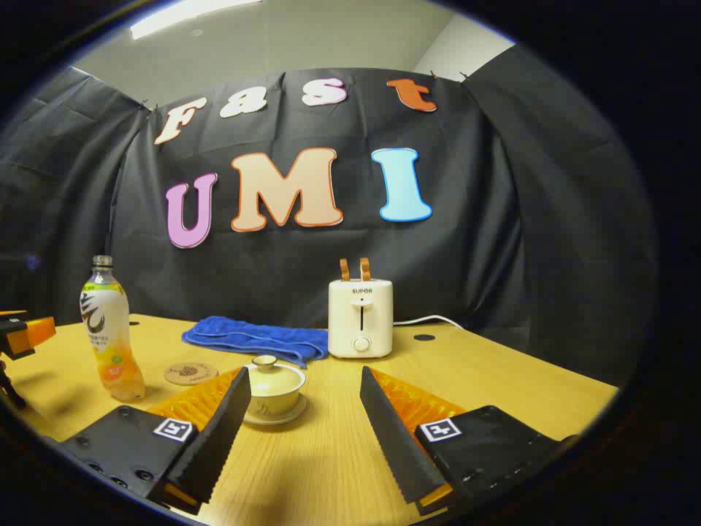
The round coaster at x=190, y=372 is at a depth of 29.2cm.
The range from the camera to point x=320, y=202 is 77.6cm.
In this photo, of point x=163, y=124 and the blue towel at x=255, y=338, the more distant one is point x=163, y=124.
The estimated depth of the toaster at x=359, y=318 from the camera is 45.4cm.
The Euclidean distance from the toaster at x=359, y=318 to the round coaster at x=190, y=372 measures 34.2cm.
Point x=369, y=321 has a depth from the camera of 45.3cm.
